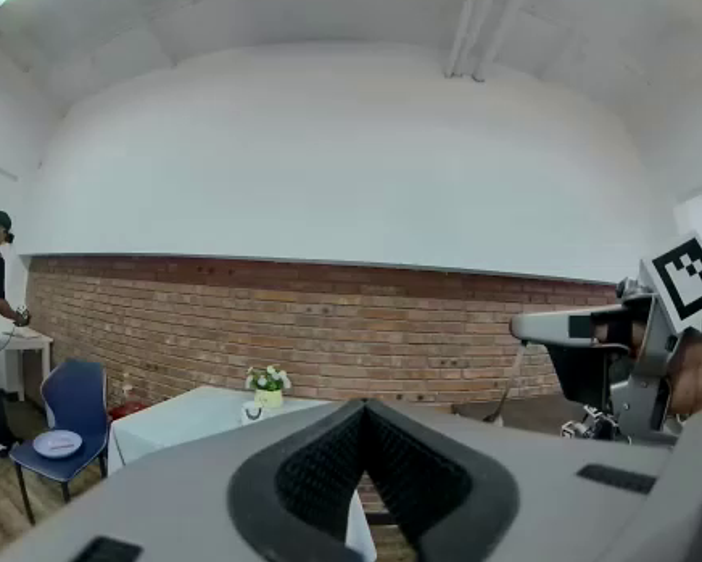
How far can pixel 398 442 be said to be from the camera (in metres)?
0.08

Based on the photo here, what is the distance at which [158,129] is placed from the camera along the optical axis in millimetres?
1222

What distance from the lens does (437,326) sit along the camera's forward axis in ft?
3.81

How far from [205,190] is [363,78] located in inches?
44.82

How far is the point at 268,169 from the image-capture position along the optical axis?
1145 millimetres

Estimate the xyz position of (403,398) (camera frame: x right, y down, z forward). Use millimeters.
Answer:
(256, 580, 1111)

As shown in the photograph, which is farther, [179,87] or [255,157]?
[179,87]

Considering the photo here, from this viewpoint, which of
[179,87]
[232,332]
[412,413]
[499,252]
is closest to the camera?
[412,413]

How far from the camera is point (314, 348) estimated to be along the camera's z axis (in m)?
1.16

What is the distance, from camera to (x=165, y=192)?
1.15 metres

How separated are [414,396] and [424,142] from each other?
131.7 cm

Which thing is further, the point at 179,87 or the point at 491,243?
the point at 179,87

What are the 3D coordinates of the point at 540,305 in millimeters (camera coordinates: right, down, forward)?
(1073, 137, 1167)

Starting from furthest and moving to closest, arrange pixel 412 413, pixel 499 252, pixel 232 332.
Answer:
pixel 232 332 → pixel 499 252 → pixel 412 413

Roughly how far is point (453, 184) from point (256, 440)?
4.291 ft

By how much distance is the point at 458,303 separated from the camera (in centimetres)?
117.7

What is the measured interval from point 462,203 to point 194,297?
4.900 feet

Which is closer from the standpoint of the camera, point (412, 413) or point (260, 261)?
point (412, 413)

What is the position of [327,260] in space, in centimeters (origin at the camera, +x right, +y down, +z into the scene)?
(-10.5, -9.4, 108.0)

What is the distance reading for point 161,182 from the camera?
115.9cm

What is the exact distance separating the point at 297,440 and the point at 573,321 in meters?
0.22

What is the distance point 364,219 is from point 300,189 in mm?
350

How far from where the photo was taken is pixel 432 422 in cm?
8.3
